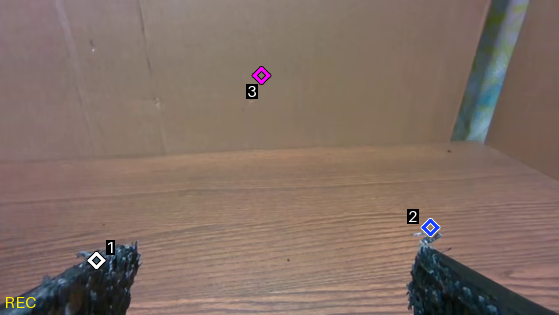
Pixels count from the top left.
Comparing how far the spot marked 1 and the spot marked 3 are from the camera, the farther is the spot marked 3.
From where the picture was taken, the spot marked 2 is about 386 mm away.
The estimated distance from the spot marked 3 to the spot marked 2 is 405 mm.
